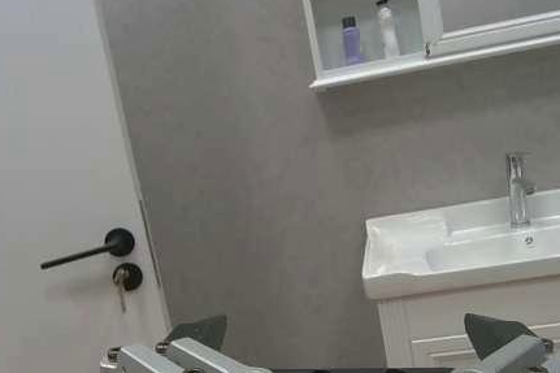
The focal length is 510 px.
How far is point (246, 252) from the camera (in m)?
1.460
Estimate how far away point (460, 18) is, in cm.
121.7
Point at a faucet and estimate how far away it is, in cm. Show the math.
Location: (521, 187)
Edge pixels: (519, 152), (523, 226)
Size in pixels = sqrt((523 - 519)^2 + (226 - 152)^2) = 74 px
Physical size ≈ 18.8 cm
Depth = focal length * physical size / size in pixels = 510 * 18.8 / 74 = 129.6 cm
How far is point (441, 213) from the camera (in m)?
1.352
